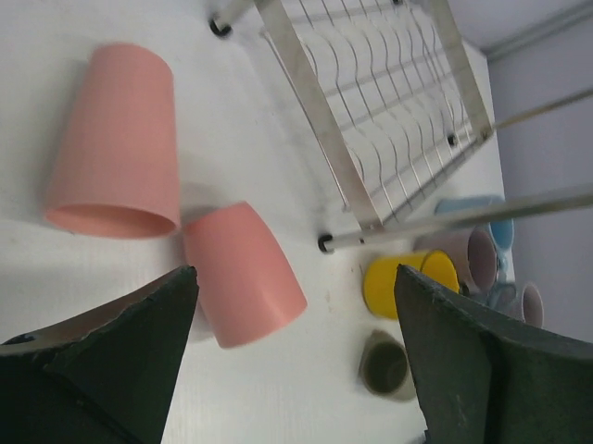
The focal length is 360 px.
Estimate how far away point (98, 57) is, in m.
0.240
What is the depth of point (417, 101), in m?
0.589
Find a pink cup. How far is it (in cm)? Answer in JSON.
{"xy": [114, 184], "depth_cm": 21.9}
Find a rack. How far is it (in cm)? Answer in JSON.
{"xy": [377, 69], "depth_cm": 51.4}
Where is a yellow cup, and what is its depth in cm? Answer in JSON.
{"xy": [435, 264], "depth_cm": 44.4}
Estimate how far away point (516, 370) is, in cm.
6.5
